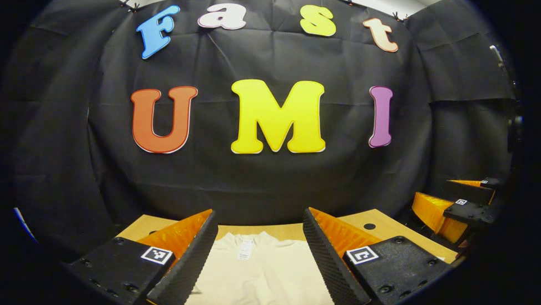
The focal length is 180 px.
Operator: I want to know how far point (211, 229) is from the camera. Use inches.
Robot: Maybe 4.9 inches.
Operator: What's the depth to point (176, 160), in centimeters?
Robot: Maybe 58.3 centimeters.
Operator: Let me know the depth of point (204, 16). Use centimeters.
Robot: 52.5 centimeters, roughly.
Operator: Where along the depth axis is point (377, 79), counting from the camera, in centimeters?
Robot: Around 59.6 centimeters.
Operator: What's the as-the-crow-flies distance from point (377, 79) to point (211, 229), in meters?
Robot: ~0.802 meters
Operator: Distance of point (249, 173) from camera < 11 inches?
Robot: no
